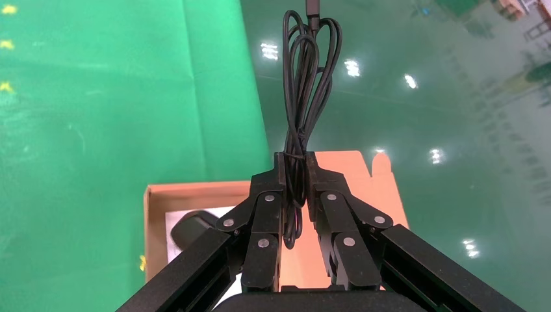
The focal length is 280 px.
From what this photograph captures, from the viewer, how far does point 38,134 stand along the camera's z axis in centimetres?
33.3

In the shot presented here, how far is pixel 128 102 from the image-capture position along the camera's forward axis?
39.7 centimetres

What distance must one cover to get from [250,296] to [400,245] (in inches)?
1.99

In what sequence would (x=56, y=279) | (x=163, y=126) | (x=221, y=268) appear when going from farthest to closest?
(x=163, y=126), (x=56, y=279), (x=221, y=268)

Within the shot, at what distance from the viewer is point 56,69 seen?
0.366 meters

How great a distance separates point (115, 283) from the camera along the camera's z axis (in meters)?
0.322

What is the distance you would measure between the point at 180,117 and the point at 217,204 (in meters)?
0.144

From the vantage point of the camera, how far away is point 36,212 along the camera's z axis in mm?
309

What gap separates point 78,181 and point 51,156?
4.1 cm

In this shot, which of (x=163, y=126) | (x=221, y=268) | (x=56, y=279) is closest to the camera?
(x=221, y=268)

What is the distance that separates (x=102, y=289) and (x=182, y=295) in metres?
0.314

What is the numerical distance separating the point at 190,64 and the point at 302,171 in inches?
15.35

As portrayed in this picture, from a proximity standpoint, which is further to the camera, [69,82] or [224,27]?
[224,27]

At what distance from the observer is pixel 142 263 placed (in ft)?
1.117

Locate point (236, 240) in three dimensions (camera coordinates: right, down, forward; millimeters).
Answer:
(-14, 28, 98)

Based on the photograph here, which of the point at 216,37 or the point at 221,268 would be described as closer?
the point at 221,268

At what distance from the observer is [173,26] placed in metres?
0.476

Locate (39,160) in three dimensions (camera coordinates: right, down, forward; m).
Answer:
(-0.276, 0.001, 0.326)

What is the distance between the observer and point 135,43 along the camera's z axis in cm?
43.2

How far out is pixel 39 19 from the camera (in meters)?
0.379

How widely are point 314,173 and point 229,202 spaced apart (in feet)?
0.944

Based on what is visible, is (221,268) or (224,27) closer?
(221,268)

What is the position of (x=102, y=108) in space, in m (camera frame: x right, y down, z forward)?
(-0.235, -0.068, 0.378)
